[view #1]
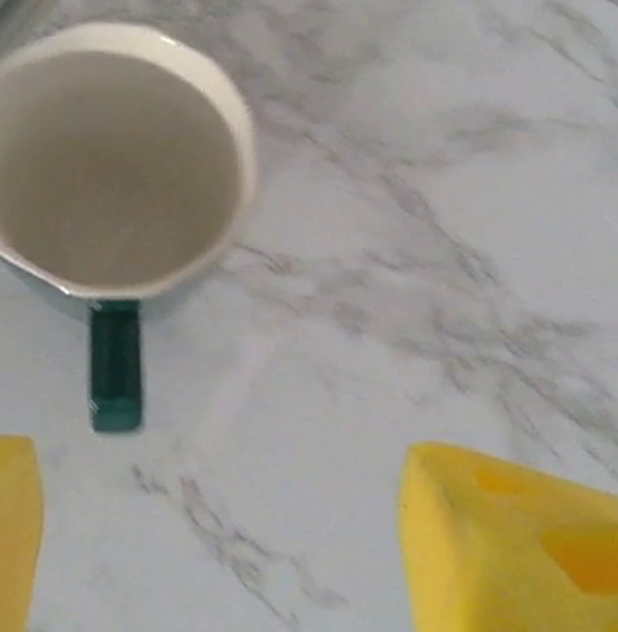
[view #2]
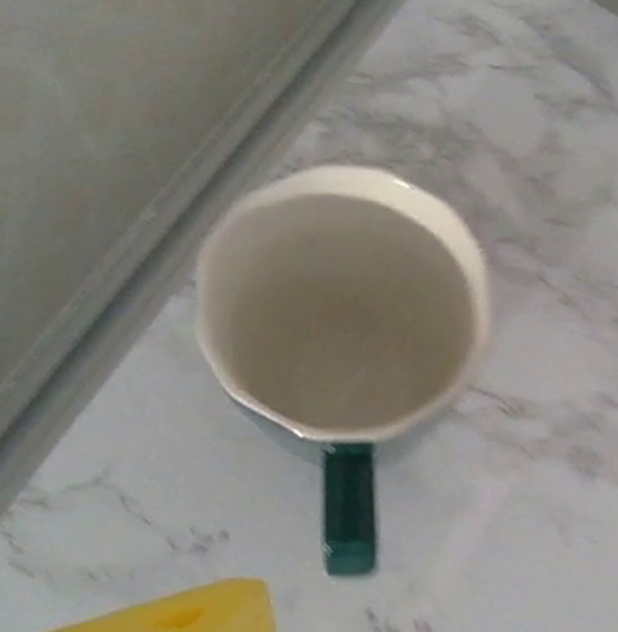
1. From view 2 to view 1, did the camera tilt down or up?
Down
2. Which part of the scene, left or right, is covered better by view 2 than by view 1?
Left
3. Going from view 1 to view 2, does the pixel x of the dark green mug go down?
No
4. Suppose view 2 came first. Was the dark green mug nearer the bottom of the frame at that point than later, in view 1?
Yes
